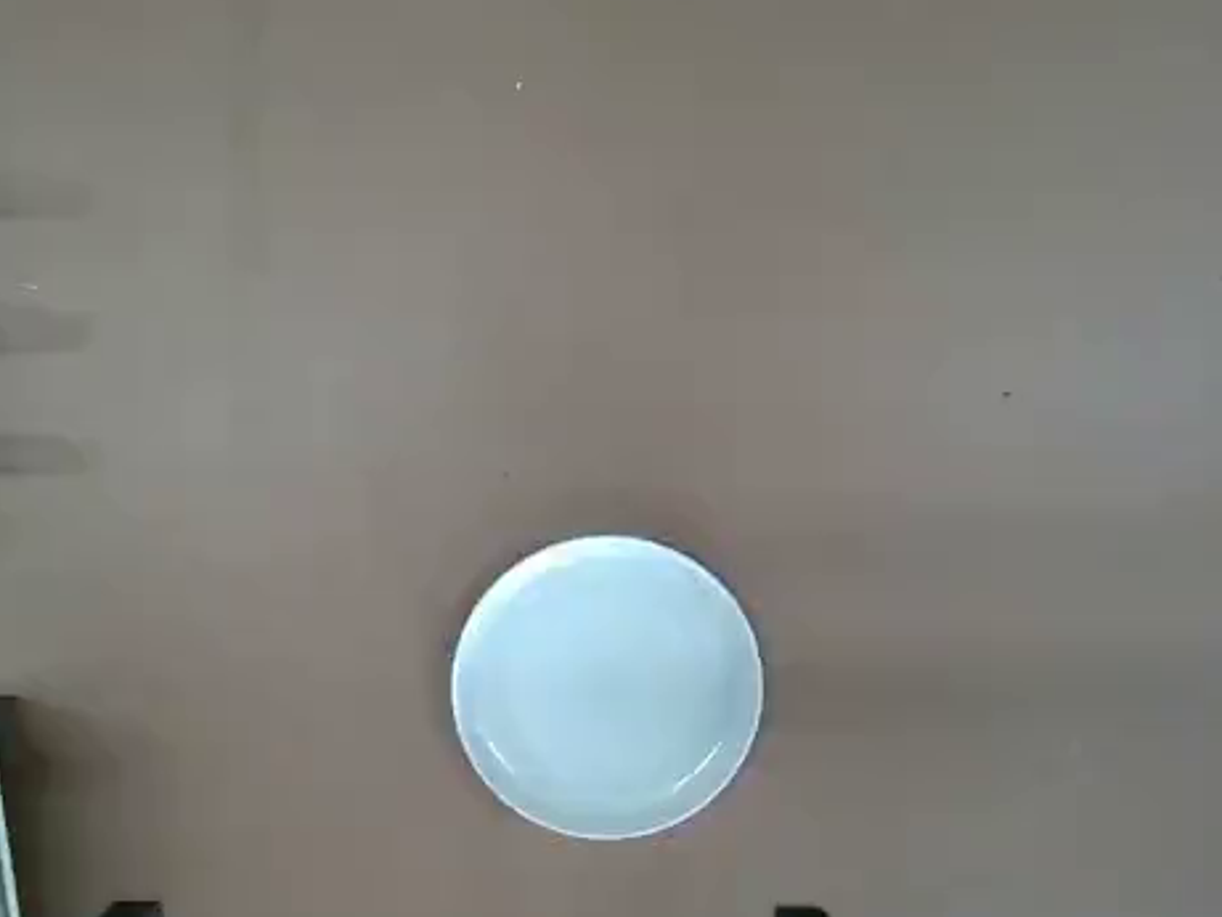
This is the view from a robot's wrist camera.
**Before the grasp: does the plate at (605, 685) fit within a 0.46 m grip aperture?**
Yep

